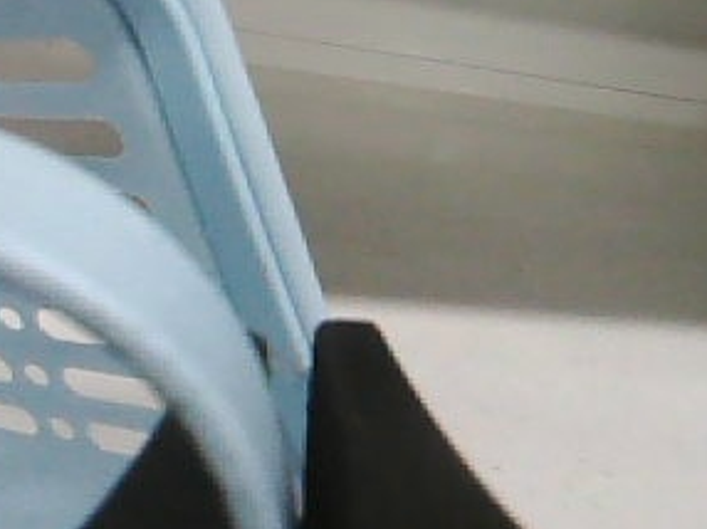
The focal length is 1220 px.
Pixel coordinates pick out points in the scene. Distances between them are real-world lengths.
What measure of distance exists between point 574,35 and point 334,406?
0.630m

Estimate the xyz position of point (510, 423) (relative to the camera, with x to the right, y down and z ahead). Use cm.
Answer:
(5.7, 5.7, 46.0)

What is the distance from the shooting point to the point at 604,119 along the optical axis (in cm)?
71.7

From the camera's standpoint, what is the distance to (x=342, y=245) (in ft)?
1.687

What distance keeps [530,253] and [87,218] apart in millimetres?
475

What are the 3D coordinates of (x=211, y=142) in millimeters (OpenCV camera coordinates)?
(-23, -19, 191)

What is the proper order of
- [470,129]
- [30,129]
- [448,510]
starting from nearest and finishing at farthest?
1. [448,510]
2. [30,129]
3. [470,129]

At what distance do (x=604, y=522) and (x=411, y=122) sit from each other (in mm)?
249

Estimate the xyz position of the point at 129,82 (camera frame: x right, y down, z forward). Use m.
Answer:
(-0.037, -0.029, 0.196)

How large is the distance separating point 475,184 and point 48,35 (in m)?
0.409

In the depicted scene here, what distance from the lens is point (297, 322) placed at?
0.640 ft

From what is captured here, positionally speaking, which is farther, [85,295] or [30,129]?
[30,129]

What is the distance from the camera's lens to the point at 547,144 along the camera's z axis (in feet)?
2.156

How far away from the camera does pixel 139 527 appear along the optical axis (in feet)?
0.298

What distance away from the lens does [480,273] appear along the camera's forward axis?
1.758ft

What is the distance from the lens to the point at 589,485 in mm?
450

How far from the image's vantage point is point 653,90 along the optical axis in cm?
74.9

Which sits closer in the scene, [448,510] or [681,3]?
[448,510]

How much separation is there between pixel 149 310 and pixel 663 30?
674 mm

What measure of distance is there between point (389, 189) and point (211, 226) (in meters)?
0.367

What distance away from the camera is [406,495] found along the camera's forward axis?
0.092m

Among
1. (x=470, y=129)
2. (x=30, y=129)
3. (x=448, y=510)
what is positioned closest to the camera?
(x=448, y=510)
